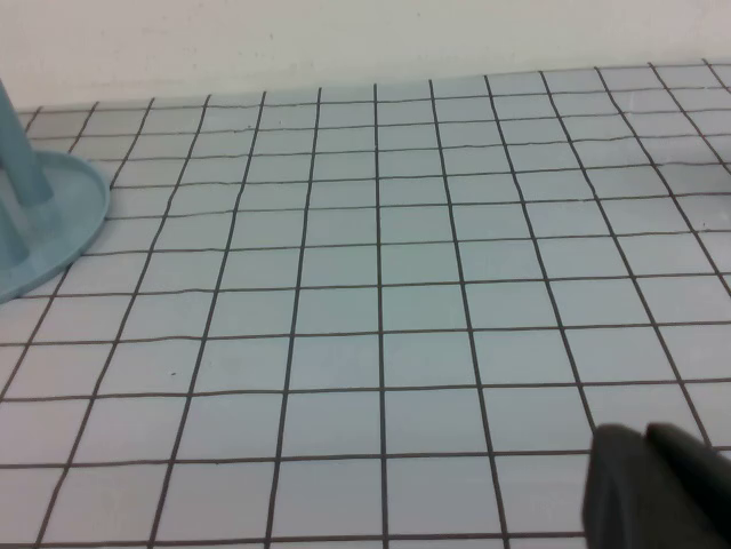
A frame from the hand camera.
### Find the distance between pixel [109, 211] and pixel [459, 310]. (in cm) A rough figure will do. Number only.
25

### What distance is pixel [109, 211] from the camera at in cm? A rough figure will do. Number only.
48

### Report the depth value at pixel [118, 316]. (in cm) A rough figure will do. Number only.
41

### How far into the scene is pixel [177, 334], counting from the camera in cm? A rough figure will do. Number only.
39

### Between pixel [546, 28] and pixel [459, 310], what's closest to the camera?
pixel [459, 310]

